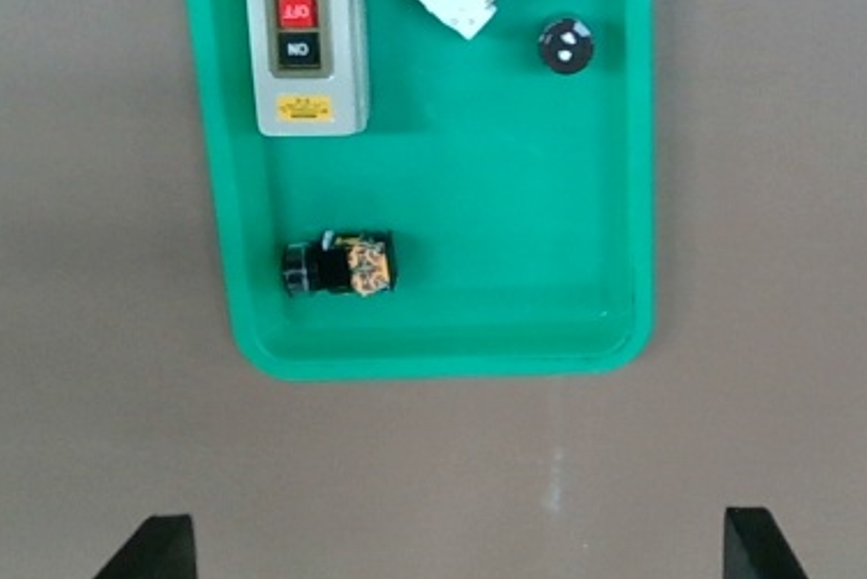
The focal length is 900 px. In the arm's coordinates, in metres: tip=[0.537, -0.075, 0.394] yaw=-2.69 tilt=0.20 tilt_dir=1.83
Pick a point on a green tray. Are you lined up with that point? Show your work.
Green tray: at (471, 296)
Going straight down, the gripper lands at: (528, 106)
Gap right in the image ≈ -0.039 m
Gap up in the image ≈ -0.124 m
Image right, in the arm's axes = (cos(yaw), sin(yaw)) = (cos(-2.69), sin(-2.69)) = (-0.900, -0.436)
Image up, in the arm's axes = (-sin(yaw), cos(yaw)) = (0.436, -0.900)
Move = gap right * image right + gap up * image up = -0.039 * (-0.900, -0.436) + (-0.124) * (0.436, -0.900) = (-0.019, 0.129) m
Target = tip + move = (0.537, -0.075) + (-0.019, 0.129) = (0.518, 0.054) m
Distance to move = sqrt((-0.019)^2 + 0.129^2) = 0.130 m
Lined up (within 0.02 m)? 0.130 >= 0.02, so no
